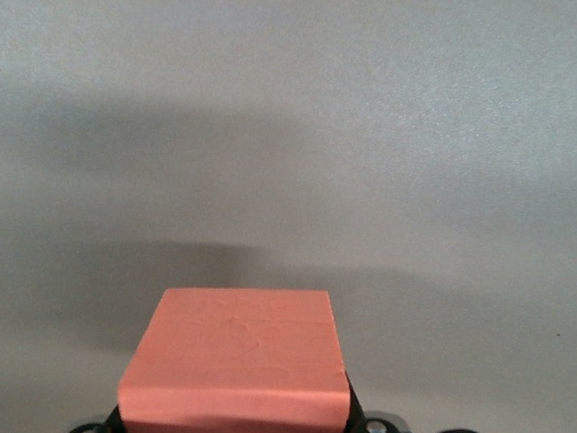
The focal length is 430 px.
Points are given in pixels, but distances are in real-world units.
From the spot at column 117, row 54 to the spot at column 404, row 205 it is 16.7 cm.
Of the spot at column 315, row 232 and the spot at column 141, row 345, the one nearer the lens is the spot at column 141, row 345.
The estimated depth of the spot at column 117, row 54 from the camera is 21.7 cm.
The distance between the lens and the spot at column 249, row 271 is 24.1 cm.
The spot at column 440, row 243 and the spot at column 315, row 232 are 6.7 cm apart.
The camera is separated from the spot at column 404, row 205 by 23.3 cm.
